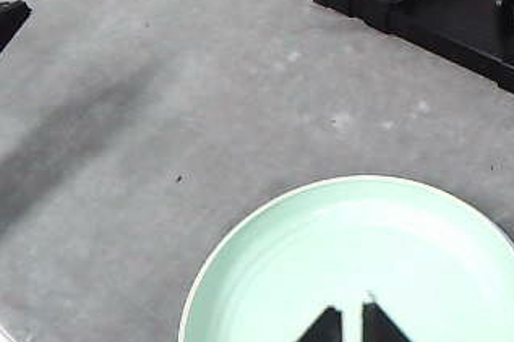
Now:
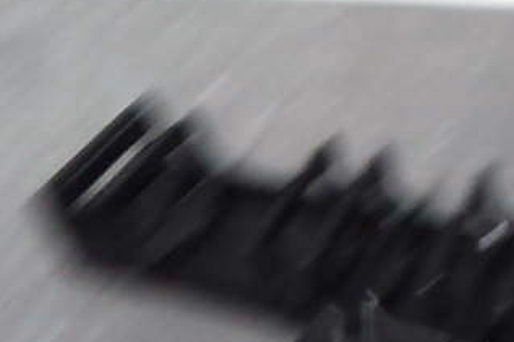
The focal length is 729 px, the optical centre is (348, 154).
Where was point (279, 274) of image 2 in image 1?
[512, 36]
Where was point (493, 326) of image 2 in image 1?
out of view
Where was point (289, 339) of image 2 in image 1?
[507, 96]
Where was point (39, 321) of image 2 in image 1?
[287, 38]
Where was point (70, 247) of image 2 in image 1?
out of view
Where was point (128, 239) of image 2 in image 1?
out of view
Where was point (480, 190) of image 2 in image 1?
out of view
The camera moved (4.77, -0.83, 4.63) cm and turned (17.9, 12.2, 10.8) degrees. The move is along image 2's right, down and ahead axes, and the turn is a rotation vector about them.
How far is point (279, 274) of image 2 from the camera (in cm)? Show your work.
Match in image 1: (512, 36)
Lens distortion: small
With the camera's turn undone = (512, 36) rotated by (-17.9, -12.2, -10.8) degrees = (350, 252)
Shift in x = 350 - 279 = 71 px
Pixels from centre = 350 - 348 = 2 px
Depth = (focal length * move right - pixels from centre * move ahead) / shift = (729 * 4.77 - 2 * 4.63) / 71 = (3477.33 - 9.26) / 71 = 3468.07 / 71 = 48.8 cm
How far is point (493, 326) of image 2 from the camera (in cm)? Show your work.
Match in image 1: out of view, so can't triangulate
Estimated depth ≈ 44.6 cm
